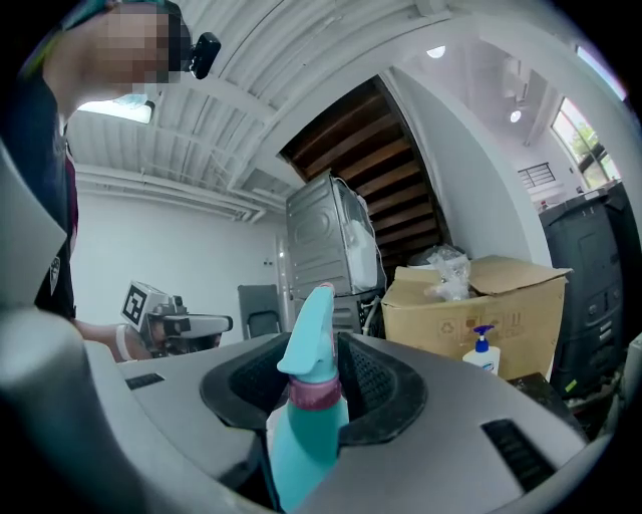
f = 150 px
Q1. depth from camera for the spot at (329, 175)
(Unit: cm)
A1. 95

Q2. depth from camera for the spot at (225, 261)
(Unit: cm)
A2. 197

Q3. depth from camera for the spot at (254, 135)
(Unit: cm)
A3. 130

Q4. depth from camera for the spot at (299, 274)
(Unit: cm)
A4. 105

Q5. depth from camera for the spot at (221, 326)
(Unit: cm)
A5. 19

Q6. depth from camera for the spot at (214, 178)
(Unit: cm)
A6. 172

